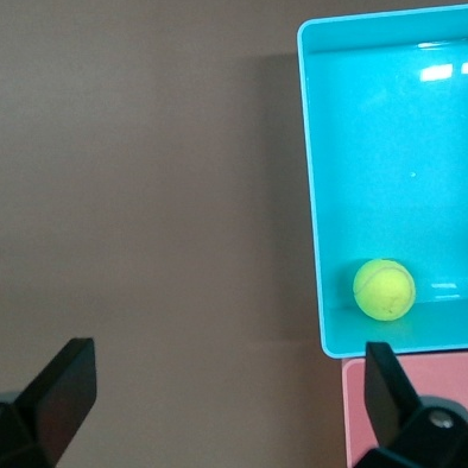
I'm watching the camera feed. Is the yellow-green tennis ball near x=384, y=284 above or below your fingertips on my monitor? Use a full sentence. The yellow-green tennis ball near x=384, y=284 appears above the fingertips in the picture.
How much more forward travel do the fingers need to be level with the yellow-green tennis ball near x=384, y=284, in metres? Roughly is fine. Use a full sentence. Depth-wise, along the approach, the yellow-green tennis ball near x=384, y=284 lies in front of the fingers by 0.31 metres.
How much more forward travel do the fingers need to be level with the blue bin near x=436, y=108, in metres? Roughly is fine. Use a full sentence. Depth-wise, along the approach, the blue bin near x=436, y=108 lies in front of the fingers by 0.36 metres.
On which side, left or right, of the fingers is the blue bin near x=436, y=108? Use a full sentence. To reach the blue bin near x=436, y=108, the hand has to go right.
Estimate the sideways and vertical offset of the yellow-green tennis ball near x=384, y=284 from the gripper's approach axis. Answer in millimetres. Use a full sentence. The alignment correction needed for the yellow-green tennis ball near x=384, y=284 in the gripper frame is 140 millimetres to the right and 82 millimetres down.
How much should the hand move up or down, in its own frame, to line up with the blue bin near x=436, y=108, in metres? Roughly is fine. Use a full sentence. The up/down move of the end effector in its own frame that lines it up with the blue bin near x=436, y=108 is 0.10 metres up.
